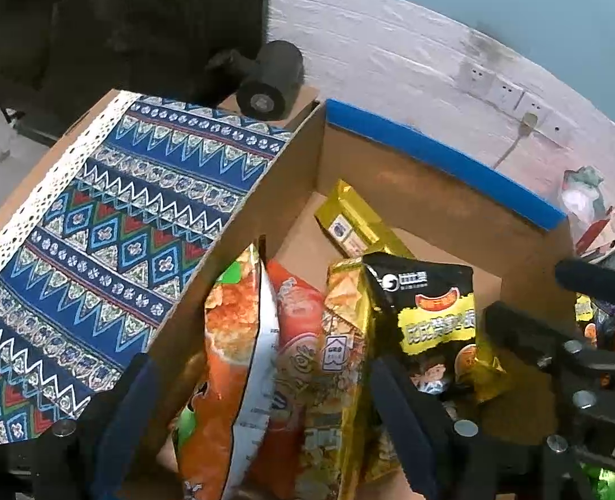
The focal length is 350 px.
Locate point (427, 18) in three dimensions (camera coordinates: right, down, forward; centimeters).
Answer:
(29.1, -52.5, 62.9)

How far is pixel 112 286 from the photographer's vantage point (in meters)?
0.271

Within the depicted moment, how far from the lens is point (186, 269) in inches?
11.62

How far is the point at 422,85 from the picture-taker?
2.549ft

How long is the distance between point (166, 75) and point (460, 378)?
639 millimetres

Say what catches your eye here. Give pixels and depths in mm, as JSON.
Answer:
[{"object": "orange bags", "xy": [232, 365], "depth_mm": 158}, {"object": "patterned cloth", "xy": [108, 246], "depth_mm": 287}]

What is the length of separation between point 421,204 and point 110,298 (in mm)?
285

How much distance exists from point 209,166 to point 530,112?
801 millimetres

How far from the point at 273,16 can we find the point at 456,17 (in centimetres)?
45.5

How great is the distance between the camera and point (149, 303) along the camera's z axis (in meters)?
0.273

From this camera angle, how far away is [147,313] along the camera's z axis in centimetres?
26.8

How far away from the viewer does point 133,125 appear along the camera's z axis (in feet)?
1.164

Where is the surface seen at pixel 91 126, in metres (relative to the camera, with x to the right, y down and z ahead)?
(-0.257, -0.156, 0.343)

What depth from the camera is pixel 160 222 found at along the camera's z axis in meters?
0.310

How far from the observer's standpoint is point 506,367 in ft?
0.766

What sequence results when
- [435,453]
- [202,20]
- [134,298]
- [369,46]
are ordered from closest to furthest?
1. [435,453]
2. [134,298]
3. [202,20]
4. [369,46]

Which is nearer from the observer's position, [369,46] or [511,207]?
[511,207]

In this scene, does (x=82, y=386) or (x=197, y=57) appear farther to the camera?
(x=197, y=57)
